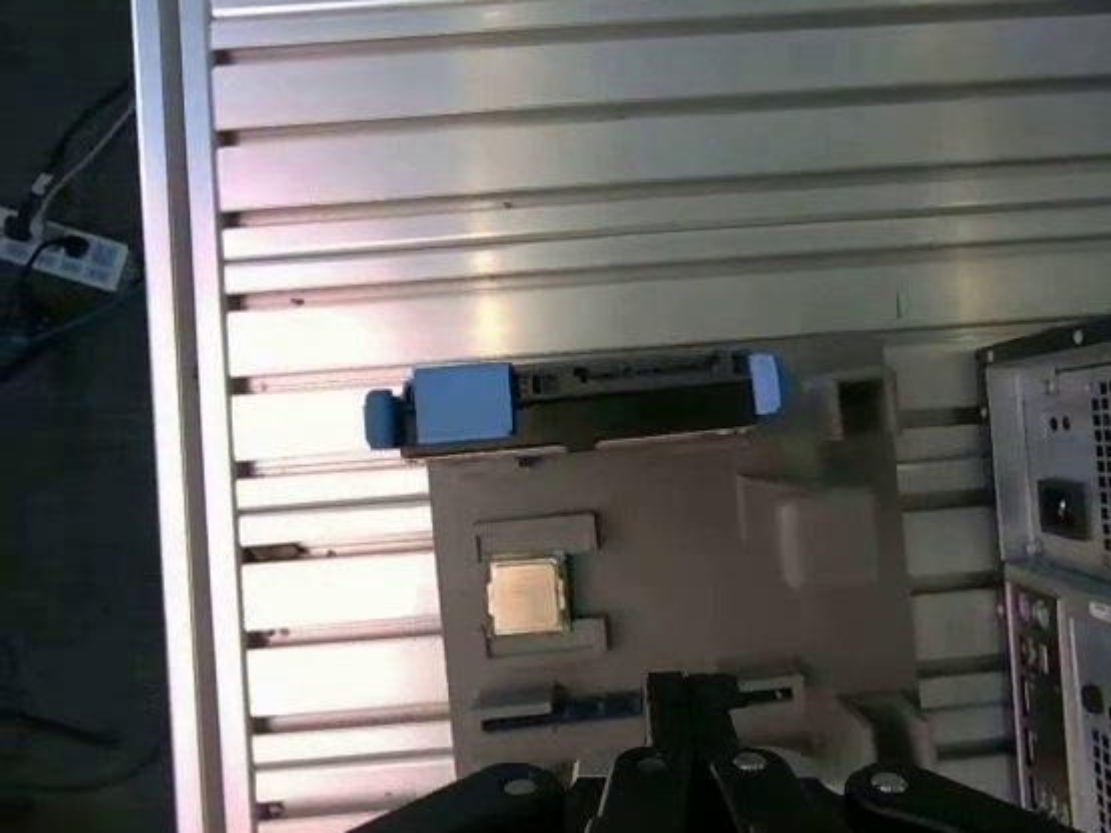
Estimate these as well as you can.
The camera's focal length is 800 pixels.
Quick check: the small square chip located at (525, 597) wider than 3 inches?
no
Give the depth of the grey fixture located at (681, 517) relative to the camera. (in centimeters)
It's roughly 37 centimeters from the lens.
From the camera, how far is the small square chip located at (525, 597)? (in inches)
It's 14 inches away.
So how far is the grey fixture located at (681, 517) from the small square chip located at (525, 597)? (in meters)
Just about 0.08 meters.
